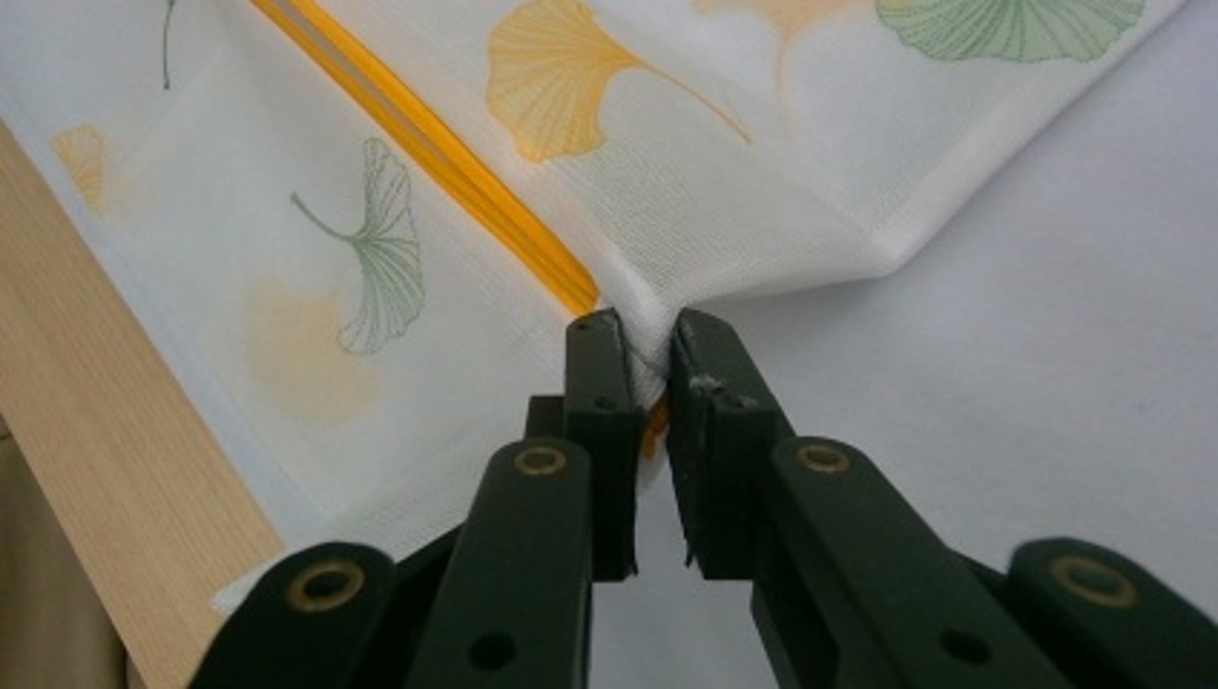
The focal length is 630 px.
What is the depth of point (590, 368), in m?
0.088
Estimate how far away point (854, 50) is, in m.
0.157
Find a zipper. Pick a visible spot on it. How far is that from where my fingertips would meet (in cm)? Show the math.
Where the fingertips would meet: at (657, 380), depth ≈ 11.2 cm
Zipper: at (432, 144), depth ≈ 16.7 cm
Forward = object depth - fingertip depth = 16.7 - 11.2 = 5.5 cm
Right of the fingertips ≈ -5.6 cm
Down from the fingertips ≈ -6.0 cm
Total distance = √(forward² + right² + down²) = √(5.5² + (-5.6)² + (-6.0)²) = 9.9 cm
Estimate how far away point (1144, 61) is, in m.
0.141
